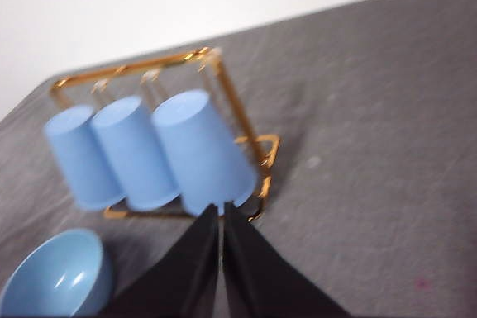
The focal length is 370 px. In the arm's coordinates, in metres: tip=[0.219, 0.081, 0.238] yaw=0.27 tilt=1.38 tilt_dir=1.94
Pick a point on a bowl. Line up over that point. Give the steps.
Bowl: pixel (56, 277)
Spot straight below the gripper: below the picture
Error right in the picture ≈ -0.286 m
Error up in the picture ≈ 0.171 m
Picture right, in the arm's axes = (cos(yaw), sin(yaw)) = (cos(0.27), sin(0.27)) = (0.964, 0.267)
Picture up, in the arm's axes = (-sin(yaw), cos(yaw)) = (-0.267, 0.964)
Move = error right * picture right + error up * picture up = -0.286 * (0.964, 0.267) + 0.171 * (-0.267, 0.964) = (-0.321, 0.088) m
Target = tip + move = (0.219, 0.081) + (-0.321, 0.088) = (-0.102, 0.169) m
Length of the move = sqrt((-0.321)^2 + 0.088^2) = 0.333 m
Already lined up (within 0.02 m)? 0.333 >= 0.02, so no
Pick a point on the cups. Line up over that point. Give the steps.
Cups: pixel (200, 147)
Spot straight below the gripper: below the picture
Error right in the picture ≈ -0.062 m
Error up in the picture ≈ 0.183 m
Picture right, in the arm's axes = (cos(yaw), sin(yaw)) = (cos(0.27), sin(0.27)) = (0.964, 0.267)
Picture up, in the arm's axes = (-sin(yaw), cos(yaw)) = (-0.267, 0.964)
Move = error right * picture right + error up * picture up = -0.062 * (0.964, 0.267) + 0.183 * (-0.267, 0.964) = (-0.109, 0.160) m
Target = tip + move = (0.219, 0.081) + (-0.109, 0.160) = (0.110, 0.241) m
Length of the move = sqrt((-0.109)^2 + 0.160^2) = 0.194 m
Already lined up (within 0.02 m)? 0.194 >= 0.02, so no
